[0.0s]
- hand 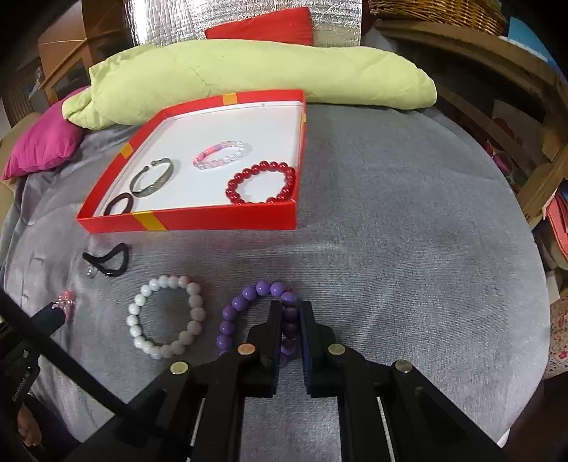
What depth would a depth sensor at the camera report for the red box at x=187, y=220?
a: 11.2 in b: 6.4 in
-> b: 6.4 in
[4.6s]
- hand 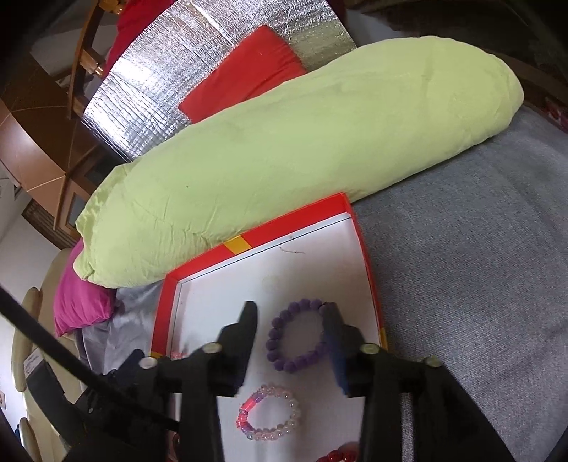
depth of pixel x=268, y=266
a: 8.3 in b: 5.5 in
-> a: 8.3 in
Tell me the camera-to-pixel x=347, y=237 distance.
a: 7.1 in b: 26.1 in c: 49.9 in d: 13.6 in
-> a: 7.1 in
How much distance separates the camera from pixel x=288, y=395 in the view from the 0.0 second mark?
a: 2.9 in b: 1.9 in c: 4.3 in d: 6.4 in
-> c: 4.3 in
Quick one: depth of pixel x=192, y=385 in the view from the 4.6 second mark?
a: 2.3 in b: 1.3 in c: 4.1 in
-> a: 2.3 in
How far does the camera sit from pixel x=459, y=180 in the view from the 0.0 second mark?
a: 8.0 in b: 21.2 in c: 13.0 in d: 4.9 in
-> a: 8.0 in
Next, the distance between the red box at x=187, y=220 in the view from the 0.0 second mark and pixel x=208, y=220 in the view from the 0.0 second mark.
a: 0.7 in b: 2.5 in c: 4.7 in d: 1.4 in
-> a: 0.7 in
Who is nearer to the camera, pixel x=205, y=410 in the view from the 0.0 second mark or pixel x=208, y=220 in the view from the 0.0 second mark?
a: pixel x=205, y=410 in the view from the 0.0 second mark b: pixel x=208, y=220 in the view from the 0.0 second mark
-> a: pixel x=205, y=410 in the view from the 0.0 second mark
